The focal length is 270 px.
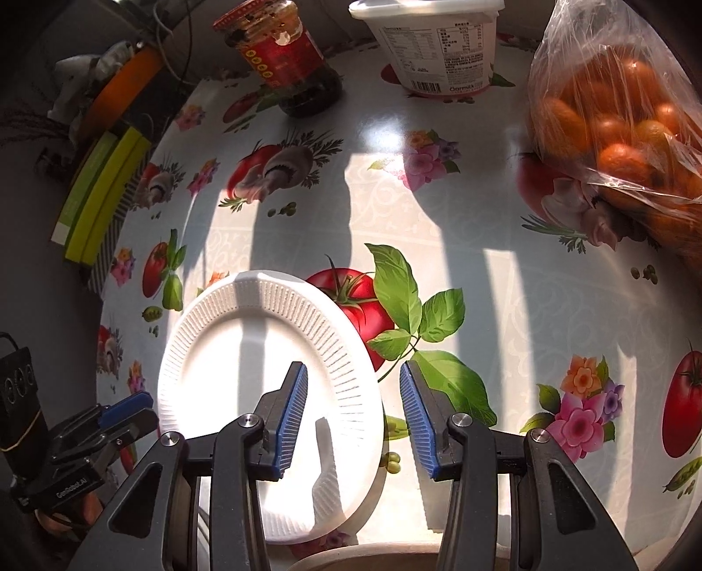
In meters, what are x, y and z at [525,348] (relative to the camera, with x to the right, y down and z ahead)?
(0.084, 0.024, 0.107)

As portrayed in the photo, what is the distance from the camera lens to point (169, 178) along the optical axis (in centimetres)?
30.0

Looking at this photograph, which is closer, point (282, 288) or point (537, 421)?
point (537, 421)

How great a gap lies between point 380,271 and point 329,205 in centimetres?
6.2

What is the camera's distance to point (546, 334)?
0.343 feet

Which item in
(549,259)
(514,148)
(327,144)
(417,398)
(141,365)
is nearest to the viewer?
(417,398)

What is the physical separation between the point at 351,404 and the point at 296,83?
249mm

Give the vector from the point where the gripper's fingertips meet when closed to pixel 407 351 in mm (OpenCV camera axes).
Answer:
(27, -10, 0)

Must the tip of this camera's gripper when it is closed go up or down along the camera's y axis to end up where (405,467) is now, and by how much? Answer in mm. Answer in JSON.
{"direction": "down", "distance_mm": 48}

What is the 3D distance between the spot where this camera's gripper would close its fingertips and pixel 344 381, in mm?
7

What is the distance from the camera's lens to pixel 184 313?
17.8cm

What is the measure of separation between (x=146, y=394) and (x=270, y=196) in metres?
0.201

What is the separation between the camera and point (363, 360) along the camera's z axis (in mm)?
127

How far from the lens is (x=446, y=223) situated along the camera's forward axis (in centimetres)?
13.8

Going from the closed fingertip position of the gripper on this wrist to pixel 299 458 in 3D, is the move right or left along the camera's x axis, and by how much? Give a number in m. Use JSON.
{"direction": "left", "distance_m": 0.030}

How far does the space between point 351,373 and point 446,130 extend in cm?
17.0

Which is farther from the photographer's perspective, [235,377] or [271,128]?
[271,128]

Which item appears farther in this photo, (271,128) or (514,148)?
(271,128)

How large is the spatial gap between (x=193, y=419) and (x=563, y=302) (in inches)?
9.76

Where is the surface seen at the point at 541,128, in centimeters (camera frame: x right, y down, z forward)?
(11.2, -9.9, 10.4)

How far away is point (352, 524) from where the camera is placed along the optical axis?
4.44 inches

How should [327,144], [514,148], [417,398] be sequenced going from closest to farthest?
[417,398]
[514,148]
[327,144]

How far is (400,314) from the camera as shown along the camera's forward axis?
0.135 m

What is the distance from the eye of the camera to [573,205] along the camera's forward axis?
110mm

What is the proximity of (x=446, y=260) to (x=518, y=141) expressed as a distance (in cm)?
10.5

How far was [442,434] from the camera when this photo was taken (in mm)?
70

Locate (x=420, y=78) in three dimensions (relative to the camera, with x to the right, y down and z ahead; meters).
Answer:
(0.055, -0.170, 0.152)
